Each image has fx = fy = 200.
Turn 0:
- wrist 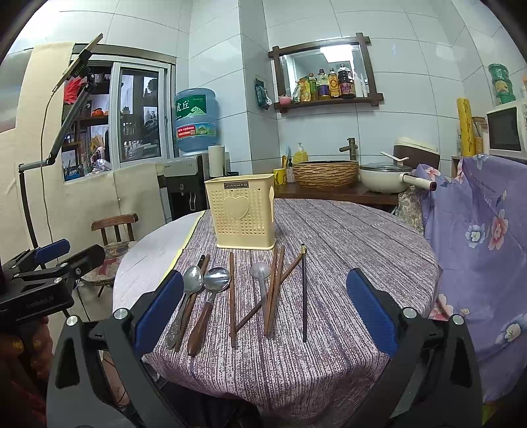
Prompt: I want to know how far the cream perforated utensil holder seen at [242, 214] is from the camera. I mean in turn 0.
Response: Estimated at 41.2 centimetres.

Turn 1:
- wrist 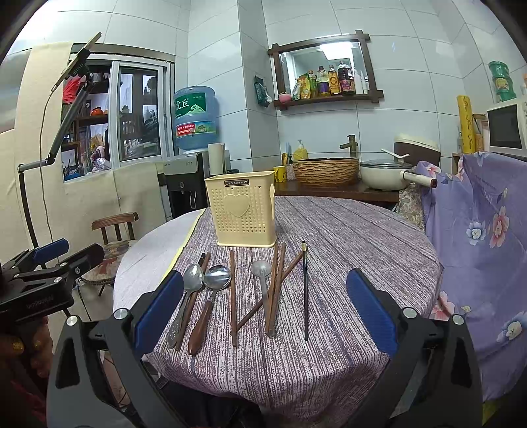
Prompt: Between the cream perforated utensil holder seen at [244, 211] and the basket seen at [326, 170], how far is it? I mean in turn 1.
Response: The distance is about 65.5 centimetres.

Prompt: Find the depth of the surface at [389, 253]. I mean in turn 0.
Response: It's roughly 34.2 centimetres from the lens.

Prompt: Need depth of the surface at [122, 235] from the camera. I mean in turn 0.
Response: That's 84.2 centimetres.

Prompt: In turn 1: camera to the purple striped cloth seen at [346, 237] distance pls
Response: Its depth is about 42.6 centimetres.

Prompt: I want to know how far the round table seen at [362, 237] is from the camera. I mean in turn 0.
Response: Somewhere near 43.0 centimetres.

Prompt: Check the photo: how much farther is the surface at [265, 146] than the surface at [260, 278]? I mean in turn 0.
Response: Depth difference is 95.0 centimetres.

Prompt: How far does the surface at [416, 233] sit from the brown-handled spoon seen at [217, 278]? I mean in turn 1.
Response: Somewhere around 44.9 centimetres.

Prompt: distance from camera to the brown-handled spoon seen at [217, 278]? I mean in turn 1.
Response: 29.4 centimetres from the camera.

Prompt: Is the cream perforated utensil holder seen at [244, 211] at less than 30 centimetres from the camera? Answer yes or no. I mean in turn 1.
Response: no

